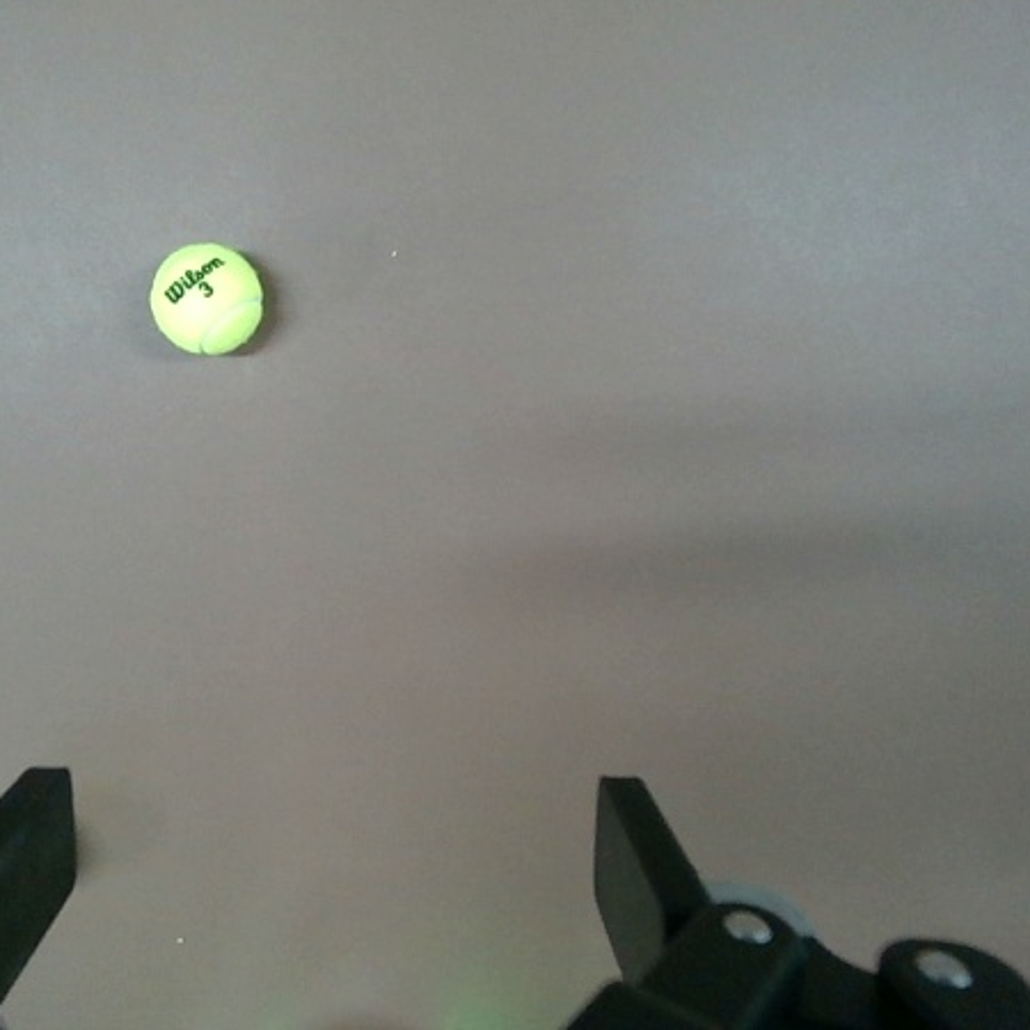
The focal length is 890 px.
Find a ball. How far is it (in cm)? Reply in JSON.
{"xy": [204, 291], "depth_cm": 53.4}
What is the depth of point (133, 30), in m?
0.560
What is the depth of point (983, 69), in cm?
57.0
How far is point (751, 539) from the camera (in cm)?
61.8
